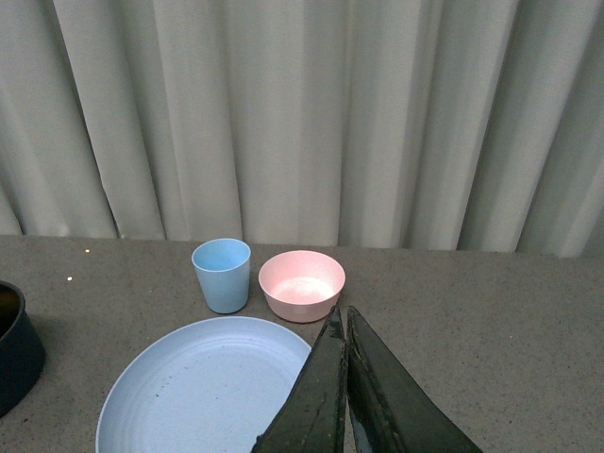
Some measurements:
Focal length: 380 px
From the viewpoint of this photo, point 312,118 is 22 in away.
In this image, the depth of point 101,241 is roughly 27 in.
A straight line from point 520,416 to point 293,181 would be 17 in long.
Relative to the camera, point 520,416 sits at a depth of 15 in.
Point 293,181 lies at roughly 24 in from the camera.
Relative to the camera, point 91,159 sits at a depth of 24 in.
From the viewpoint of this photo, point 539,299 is 21 in away.
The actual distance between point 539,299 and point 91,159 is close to 29 in.
